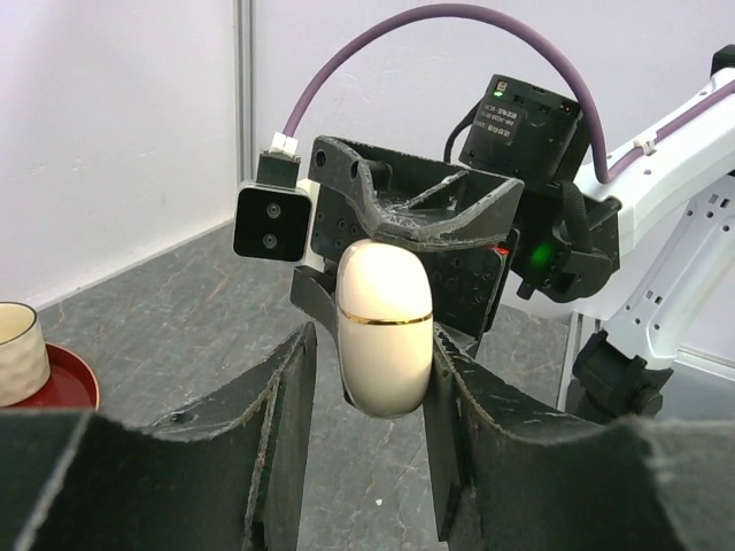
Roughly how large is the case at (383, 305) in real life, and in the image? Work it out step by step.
True size ≈ 4.5 cm
Edges: (382, 243), (387, 418)
Apparent size = √((387 - 382)² + (418 - 243)²) = 175 px
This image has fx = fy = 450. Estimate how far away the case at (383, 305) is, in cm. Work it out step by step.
Distance from the camera = focal length · true size / apparent size = 450 · 4.5 / 175 = 11.6 cm
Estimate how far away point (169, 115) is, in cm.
77.7
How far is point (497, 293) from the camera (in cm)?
19.9
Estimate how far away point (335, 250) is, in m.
0.230
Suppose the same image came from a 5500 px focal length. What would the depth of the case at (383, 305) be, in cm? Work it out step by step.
Distance from the camera = focal length · true size / apparent size = 5500 · 4.5 / 175 = 141.4 cm
